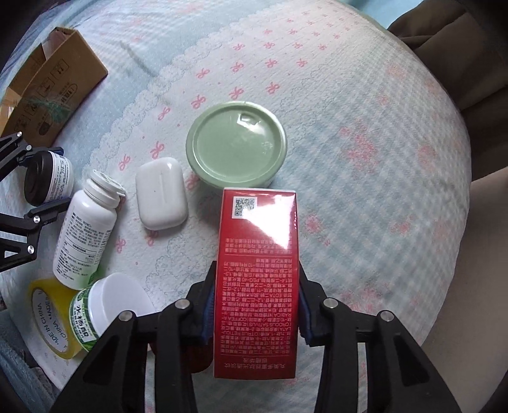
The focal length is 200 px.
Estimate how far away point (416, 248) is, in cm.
16.2
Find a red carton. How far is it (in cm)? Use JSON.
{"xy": [256, 286], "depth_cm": 8.5}
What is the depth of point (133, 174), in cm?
15.3
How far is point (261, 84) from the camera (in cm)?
16.4
